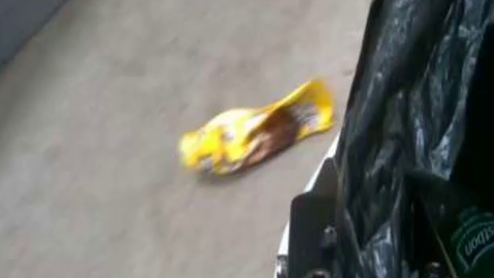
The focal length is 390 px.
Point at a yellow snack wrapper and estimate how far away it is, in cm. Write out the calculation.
Position in the image: (239, 138)
Opposite edges: (181, 158), (332, 104)
Size in pixels = √((332 − 181)² + (158 − 104)²) = 160 px
Physical size ≈ 18.8 cm
Depth = focal length × physical size ÷ size in pixels = 390 × 18.8 ÷ 160 = 45.8 cm
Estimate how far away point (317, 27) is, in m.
0.553
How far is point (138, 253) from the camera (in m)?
0.451
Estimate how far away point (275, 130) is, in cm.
46.0
